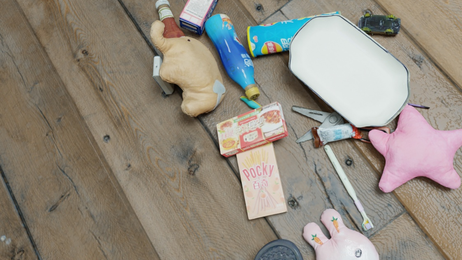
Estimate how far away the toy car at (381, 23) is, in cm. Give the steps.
Edge pixels: (358, 22), (400, 25)
Physical size across the line of sight ≈ 9.5 cm
Apparent size = √((400 − 358)² + (25 − 22)²) = 42 px
Focal length ≈ 380 px
Distance from the camera = focal length × physical size / apparent size = 380 × 9.5 / 42 = 86.0 cm
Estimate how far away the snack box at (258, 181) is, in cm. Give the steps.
Edge pixels: (253, 148), (268, 216)
Physical size across the line of sight ≈ 14.9 cm
Apparent size = √((268 − 253)² + (216 − 148)²) = 70 px
Distance from the camera = focal length × physical size / apparent size = 380 × 14.9 / 70 = 80.9 cm
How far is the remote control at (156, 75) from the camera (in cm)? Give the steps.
Edge pixels: (153, 56), (171, 94)
Physical size across the line of sight ≈ 9.5 cm
Apparent size = √((171 − 153)² + (94 − 56)²) = 42 px
Distance from the camera = focal length × physical size / apparent size = 380 × 9.5 / 42 = 86.0 cm
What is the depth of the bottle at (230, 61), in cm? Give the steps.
Edge pixels: (213, 15), (255, 98)
Physical size across the line of sight ≈ 21.7 cm
Apparent size = √((255 − 213)² + (98 − 15)²) = 93 px
Distance from the camera = focal length × physical size / apparent size = 380 × 21.7 / 93 = 88.7 cm
